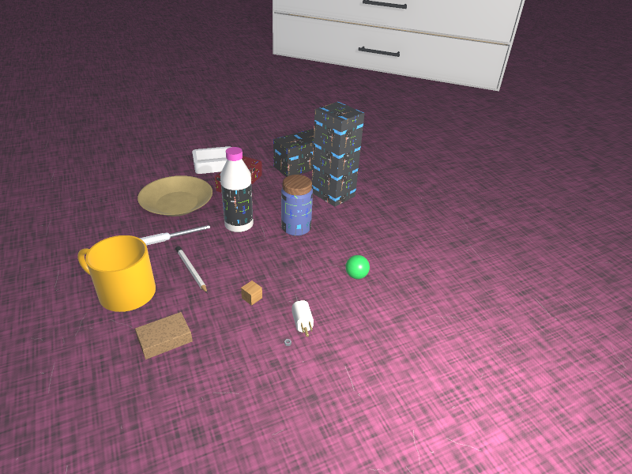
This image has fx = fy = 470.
the surface at (376, 160) depth from viewpoint ... 120.0cm
the cube at (251, 292) range from camera ... 77.5cm
viewer distance to the plate at (174, 195) ... 102.8cm
camera range to the ball at (357, 267) ... 82.0cm
